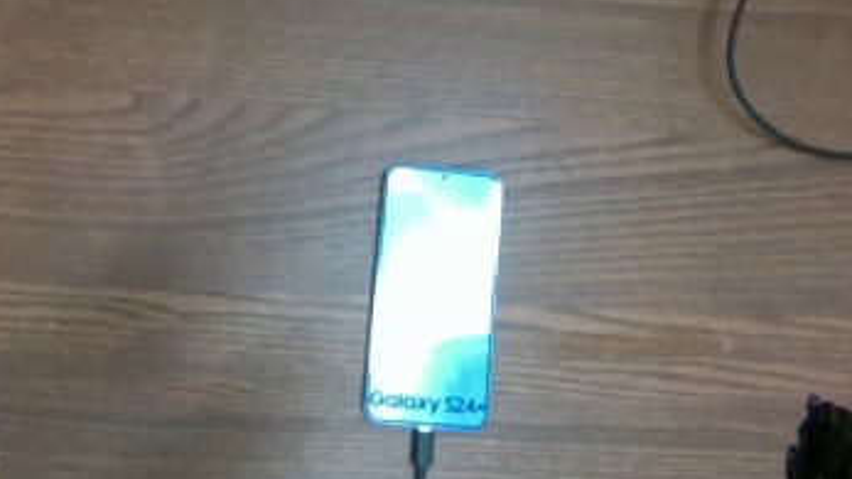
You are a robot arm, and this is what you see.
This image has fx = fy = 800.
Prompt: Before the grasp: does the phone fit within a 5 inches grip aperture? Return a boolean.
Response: true

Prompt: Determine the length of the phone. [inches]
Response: 6.2

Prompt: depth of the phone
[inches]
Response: 19.6

